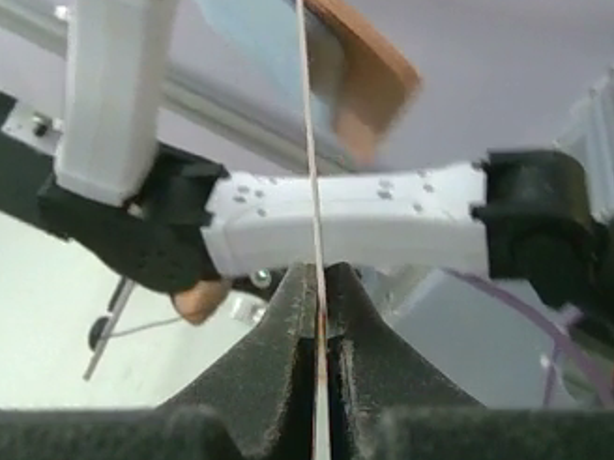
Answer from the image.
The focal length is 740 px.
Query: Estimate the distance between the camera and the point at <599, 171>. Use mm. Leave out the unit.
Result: 671
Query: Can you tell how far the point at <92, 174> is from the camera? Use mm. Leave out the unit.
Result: 504
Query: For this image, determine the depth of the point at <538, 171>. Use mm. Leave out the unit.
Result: 482
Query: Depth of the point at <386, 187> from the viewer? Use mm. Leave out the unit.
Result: 505
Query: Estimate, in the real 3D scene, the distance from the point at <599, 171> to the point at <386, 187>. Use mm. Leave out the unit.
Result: 274
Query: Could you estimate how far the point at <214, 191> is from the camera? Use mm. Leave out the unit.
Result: 535
